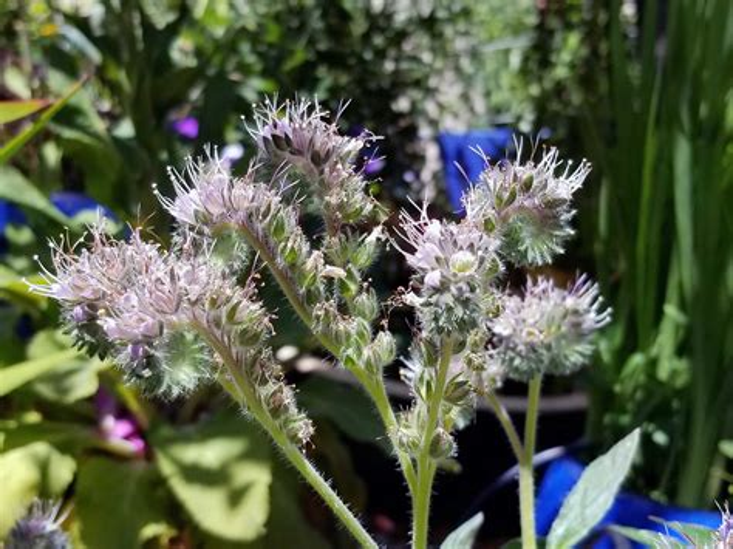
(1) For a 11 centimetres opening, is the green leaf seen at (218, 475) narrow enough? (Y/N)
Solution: Y
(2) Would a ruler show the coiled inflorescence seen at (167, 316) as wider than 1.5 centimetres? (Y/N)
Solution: Y
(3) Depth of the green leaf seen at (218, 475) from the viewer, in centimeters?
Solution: roughly 56.9 centimetres
